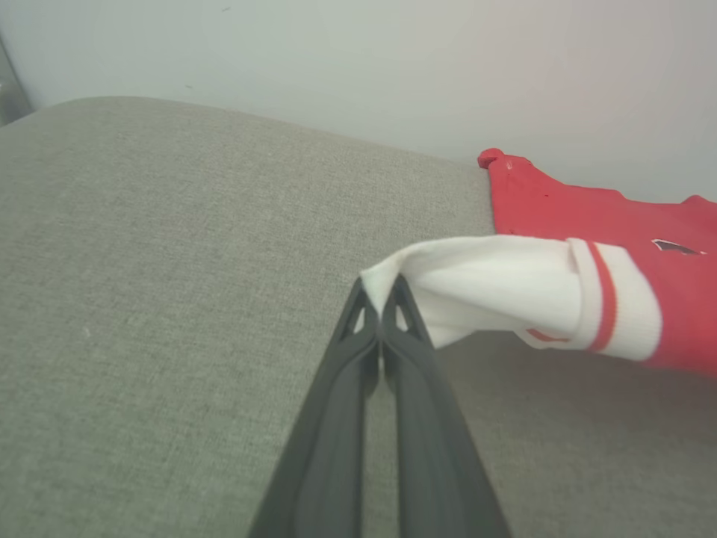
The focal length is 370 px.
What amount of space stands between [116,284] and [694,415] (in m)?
0.310

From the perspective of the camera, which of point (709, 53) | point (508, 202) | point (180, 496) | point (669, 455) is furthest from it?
point (709, 53)

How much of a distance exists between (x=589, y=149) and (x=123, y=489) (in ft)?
1.930

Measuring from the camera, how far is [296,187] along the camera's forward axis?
0.272m

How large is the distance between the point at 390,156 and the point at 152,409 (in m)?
0.270

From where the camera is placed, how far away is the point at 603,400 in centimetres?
17.6

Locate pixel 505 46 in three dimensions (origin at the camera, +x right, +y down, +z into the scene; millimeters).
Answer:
(177, -271, 416)

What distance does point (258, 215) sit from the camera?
0.242 m

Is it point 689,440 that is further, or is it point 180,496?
point 689,440

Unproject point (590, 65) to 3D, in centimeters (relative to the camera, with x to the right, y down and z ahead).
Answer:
(28.5, -25.2, 40.9)

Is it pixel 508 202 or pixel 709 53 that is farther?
pixel 709 53

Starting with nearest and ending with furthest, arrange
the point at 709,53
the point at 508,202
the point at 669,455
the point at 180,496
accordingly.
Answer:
the point at 180,496
the point at 669,455
the point at 508,202
the point at 709,53

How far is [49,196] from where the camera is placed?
0.781 ft

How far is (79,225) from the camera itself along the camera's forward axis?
0.726 feet

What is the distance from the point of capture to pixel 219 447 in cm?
14.7

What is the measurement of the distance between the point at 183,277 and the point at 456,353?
148 mm

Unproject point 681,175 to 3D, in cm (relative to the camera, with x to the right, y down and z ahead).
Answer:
(47.4, -13.7, 47.6)

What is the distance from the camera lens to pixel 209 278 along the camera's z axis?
20.2cm

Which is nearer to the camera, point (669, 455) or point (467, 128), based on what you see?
point (669, 455)

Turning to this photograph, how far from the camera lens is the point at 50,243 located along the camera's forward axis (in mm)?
209

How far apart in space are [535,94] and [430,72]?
0.139 metres

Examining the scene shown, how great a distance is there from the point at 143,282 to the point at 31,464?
8.7cm

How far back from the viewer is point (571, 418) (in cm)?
16.8
